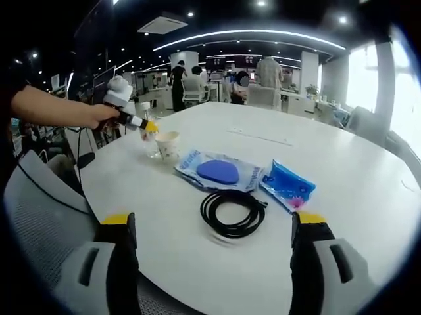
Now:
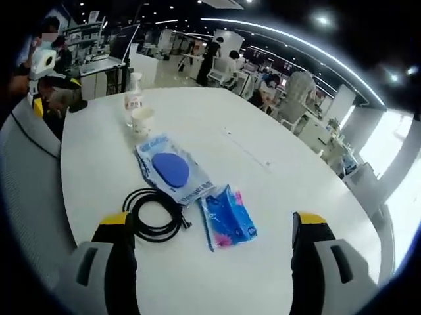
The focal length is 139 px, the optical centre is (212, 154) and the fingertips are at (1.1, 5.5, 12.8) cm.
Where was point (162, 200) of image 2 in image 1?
[231, 198]
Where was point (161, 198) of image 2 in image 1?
[228, 197]
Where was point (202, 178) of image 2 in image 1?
[249, 167]
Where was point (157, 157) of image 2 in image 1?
[201, 168]
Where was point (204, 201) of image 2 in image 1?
[262, 182]
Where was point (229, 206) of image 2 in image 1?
[284, 174]
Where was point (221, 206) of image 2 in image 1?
[277, 178]
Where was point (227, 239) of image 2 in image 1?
[299, 199]
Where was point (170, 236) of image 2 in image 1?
[258, 222]
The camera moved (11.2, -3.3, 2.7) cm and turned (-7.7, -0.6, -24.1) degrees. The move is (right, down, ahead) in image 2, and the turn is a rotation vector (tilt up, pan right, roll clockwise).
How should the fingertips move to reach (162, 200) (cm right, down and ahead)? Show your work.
In image 1: (231, 198)
Lens distortion: too large to triangulate
Depth by eye ≈ 25.8 cm
Right of the camera ≈ -10.1 cm
Down from the camera ≈ 9.3 cm
Offset = (right, down, depth) - fingertips = (-10.1, 9.3, 25.8) - (1.1, 5.5, 12.8) = (-11.2, 3.8, 13.0) cm
Between the fingers? no
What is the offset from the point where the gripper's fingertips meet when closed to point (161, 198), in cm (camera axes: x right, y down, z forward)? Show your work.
In image 1: (228, 197)
Lens distortion: too large to triangulate
Depth by eye ≈ 25.8 cm
Right of the camera ≈ -10.3 cm
Down from the camera ≈ 8.8 cm
Offset = (right, down, depth) - fingertips = (-10.3, 8.8, 25.8) - (1.1, 5.5, 12.8) = (-11.4, 3.3, 13.0) cm
Between the fingers? no
